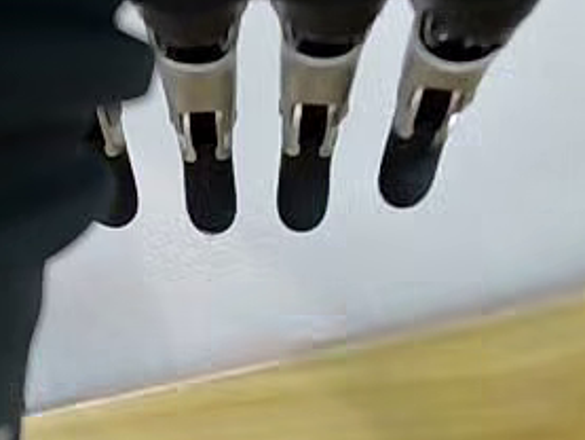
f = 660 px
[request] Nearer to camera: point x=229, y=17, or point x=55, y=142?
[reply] point x=55, y=142
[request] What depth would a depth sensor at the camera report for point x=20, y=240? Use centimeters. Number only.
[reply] 5.2
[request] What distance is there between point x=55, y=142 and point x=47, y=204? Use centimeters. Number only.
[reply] 0.5
